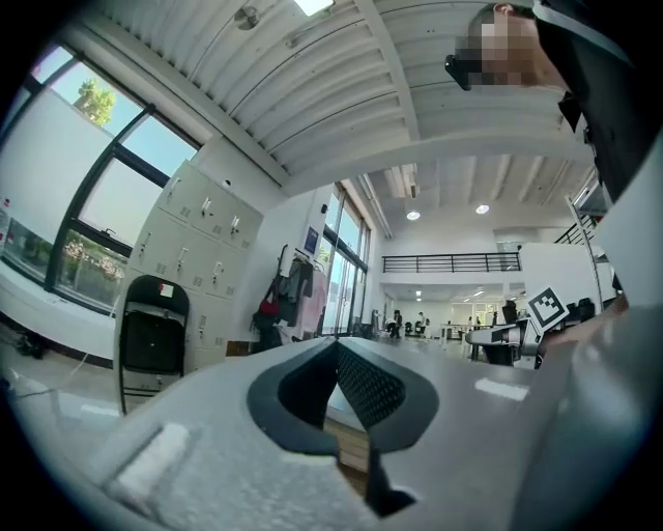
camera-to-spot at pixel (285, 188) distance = 2.25 m.
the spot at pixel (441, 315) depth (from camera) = 6.11 m.
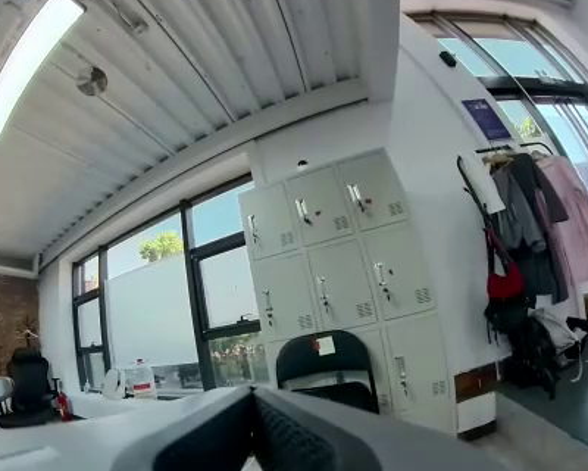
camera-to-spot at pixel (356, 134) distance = 1.86 m.
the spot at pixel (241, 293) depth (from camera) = 1.93 m.
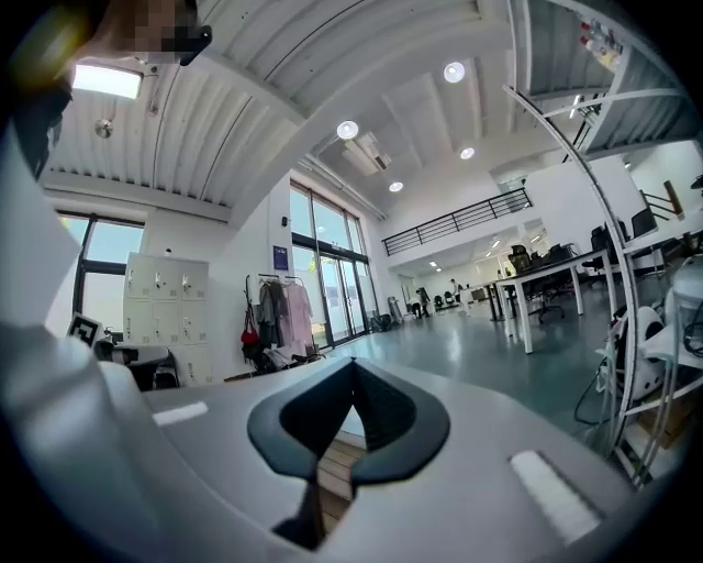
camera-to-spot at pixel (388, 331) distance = 4.92 m.
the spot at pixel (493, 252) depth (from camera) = 5.90 m.
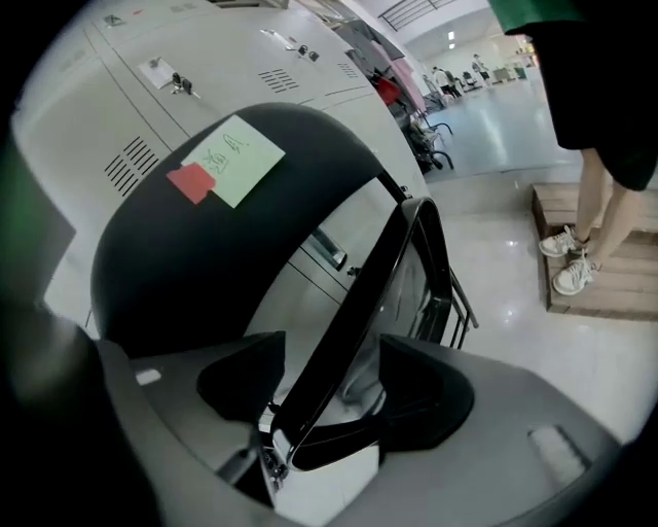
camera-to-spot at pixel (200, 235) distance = 0.12 m.
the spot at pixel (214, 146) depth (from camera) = 0.12 m.
